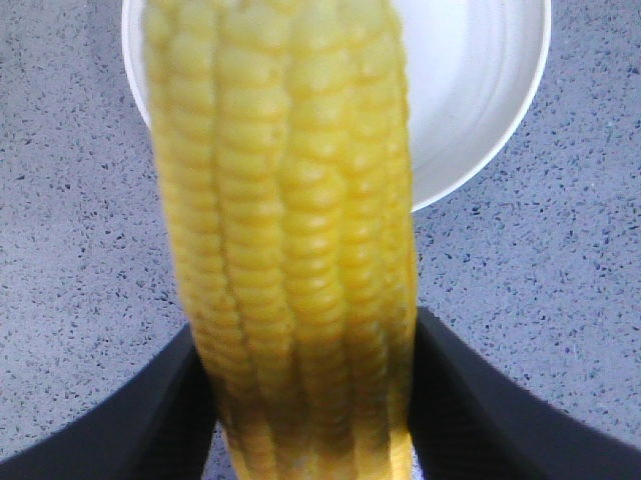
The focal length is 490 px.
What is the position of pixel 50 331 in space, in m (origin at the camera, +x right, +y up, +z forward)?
(-0.133, -0.057, 0.258)

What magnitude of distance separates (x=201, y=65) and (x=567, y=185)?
220 millimetres

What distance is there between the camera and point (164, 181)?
0.260 feet

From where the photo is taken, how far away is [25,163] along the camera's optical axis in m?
0.266

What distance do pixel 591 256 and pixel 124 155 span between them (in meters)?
0.237

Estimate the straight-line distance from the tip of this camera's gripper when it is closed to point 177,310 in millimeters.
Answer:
149

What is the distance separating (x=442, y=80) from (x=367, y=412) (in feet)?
0.628

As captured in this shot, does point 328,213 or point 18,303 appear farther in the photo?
point 18,303

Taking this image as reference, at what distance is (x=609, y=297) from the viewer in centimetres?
23.4

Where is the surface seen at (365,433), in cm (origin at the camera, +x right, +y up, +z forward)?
(1.1, -4.1, 9.6)

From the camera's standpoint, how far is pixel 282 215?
0.076 metres

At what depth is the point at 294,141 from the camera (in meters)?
0.072

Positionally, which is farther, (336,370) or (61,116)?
(61,116)

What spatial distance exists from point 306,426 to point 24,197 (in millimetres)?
234

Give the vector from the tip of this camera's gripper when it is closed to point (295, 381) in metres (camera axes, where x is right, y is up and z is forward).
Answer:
(-0.003, 0.001, -0.032)

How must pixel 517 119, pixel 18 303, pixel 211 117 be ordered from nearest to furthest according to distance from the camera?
1. pixel 211 117
2. pixel 517 119
3. pixel 18 303

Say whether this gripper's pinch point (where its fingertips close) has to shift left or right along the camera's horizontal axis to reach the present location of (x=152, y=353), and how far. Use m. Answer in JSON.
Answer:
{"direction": "left", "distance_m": 0.079}

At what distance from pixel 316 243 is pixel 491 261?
0.185m

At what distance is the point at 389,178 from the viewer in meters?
0.080

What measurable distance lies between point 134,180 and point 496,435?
0.229m

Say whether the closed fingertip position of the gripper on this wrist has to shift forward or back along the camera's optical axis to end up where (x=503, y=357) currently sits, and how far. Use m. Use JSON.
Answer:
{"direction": "forward", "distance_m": 0.117}

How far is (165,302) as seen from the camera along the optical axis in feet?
0.831

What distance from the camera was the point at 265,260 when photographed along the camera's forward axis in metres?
0.079

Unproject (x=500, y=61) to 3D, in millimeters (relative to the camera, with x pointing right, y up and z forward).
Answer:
(90, 75, 234)

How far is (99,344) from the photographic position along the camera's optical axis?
0.255 meters

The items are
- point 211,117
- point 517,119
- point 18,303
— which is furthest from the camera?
point 18,303

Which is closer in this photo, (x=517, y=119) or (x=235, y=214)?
(x=235, y=214)
